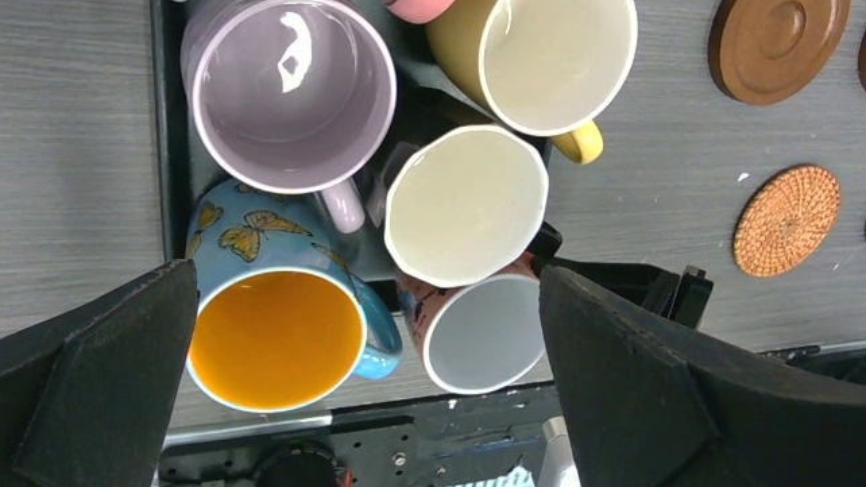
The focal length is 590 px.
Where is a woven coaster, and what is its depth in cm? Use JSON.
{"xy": [787, 220], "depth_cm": 50.1}
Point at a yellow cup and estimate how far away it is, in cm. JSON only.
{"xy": [533, 41], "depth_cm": 30.5}
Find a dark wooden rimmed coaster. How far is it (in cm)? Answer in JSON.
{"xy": [783, 11], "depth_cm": 40.7}
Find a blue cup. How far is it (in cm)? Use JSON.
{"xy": [294, 331], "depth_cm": 31.1}
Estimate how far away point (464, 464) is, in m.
0.522
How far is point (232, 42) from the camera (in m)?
0.315
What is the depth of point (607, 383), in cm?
10.5
